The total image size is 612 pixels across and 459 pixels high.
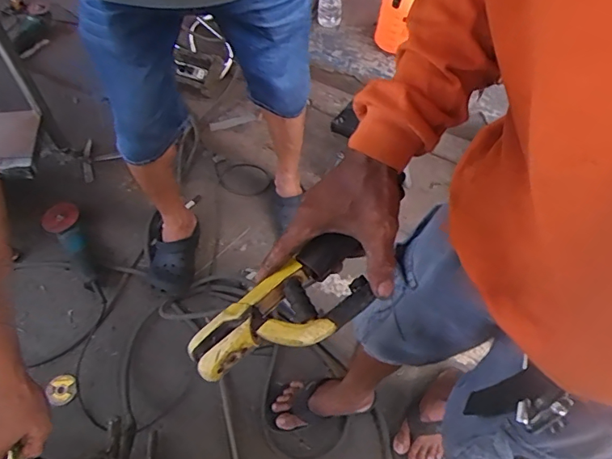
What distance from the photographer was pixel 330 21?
5.501 ft

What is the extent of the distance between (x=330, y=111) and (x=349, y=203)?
4.260ft

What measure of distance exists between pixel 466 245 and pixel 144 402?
2.856ft

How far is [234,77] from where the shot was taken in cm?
169.8

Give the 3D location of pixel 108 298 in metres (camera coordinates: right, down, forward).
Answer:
(-0.492, 0.172, 1.195)

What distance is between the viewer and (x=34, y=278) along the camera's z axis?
1196 millimetres

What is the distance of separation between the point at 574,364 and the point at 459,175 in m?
0.224

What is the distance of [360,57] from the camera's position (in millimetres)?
1600

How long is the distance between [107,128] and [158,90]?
72.7cm

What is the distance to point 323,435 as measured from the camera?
1.054 meters

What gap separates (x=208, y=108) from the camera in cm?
166.7

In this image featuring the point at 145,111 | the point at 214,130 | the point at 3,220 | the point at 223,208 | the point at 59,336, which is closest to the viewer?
the point at 3,220

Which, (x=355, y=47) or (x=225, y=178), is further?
(x=355, y=47)

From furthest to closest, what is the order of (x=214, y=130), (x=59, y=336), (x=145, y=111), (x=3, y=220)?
(x=214, y=130) → (x=59, y=336) → (x=145, y=111) → (x=3, y=220)

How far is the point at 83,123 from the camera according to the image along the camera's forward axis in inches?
57.30

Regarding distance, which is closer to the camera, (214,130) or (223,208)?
(223,208)

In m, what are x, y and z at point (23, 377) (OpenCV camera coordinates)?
(-0.344, 0.180, 0.582)

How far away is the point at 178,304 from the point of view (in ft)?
3.869

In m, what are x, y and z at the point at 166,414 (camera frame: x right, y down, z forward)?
(-0.308, 0.411, 1.062)

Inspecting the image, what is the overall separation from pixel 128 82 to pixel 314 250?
1.814 ft

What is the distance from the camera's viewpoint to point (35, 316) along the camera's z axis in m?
1.148

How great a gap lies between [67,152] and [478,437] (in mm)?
1351

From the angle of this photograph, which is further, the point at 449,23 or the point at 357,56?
the point at 357,56
